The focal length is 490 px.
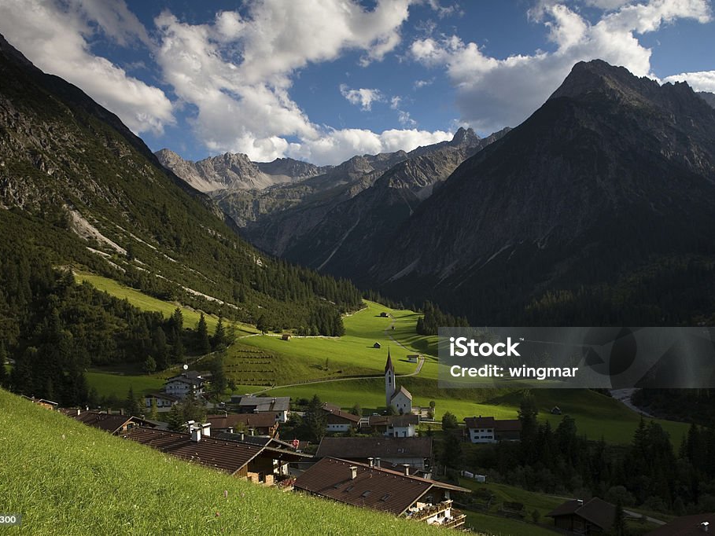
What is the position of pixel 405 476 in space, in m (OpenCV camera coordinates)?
(3.85, 16.78, 39.25)

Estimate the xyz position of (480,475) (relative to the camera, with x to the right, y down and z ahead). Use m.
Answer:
(19.15, 32.40, 76.33)

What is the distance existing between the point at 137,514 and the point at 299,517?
611 centimetres

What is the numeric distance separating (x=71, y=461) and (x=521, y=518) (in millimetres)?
54714

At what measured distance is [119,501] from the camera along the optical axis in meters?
13.3

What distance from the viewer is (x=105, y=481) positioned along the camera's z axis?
14862 mm

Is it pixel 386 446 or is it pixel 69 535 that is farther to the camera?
pixel 386 446

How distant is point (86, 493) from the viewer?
13259 millimetres

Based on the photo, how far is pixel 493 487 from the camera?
6777cm

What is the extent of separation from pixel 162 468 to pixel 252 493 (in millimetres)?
3751

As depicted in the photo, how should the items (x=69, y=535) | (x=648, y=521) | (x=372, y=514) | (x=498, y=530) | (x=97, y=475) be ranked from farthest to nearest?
(x=648, y=521) → (x=498, y=530) → (x=372, y=514) → (x=97, y=475) → (x=69, y=535)

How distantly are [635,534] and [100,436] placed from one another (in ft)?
179

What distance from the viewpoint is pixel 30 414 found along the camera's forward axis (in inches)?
1051

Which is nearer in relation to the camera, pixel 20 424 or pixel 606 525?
pixel 20 424

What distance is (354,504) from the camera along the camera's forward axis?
34.9 meters

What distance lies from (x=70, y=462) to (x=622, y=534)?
53.2 m

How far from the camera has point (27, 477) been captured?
43.4 feet

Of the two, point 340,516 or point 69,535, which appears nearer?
point 69,535

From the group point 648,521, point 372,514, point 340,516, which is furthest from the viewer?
point 648,521

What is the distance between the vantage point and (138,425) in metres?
53.4

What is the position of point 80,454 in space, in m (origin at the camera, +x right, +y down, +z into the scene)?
(-10.03, 6.79, 17.80)

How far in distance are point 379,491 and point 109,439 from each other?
19.7m

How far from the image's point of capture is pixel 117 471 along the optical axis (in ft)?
53.8
